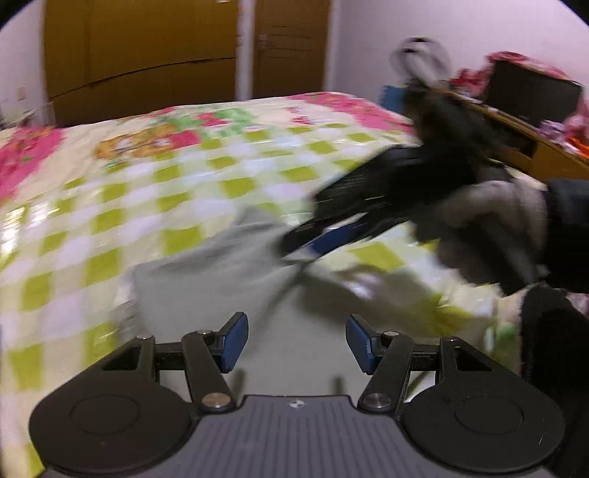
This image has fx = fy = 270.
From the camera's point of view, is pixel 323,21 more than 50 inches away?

yes

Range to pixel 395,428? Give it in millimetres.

approx. 49 millimetres

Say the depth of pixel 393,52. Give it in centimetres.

approx. 185.9 centimetres

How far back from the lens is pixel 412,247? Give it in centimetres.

approx. 35.4 centimetres

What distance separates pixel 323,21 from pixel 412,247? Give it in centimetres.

approx. 320.2 centimetres

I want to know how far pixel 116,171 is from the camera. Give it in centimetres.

approx. 48.4 centimetres

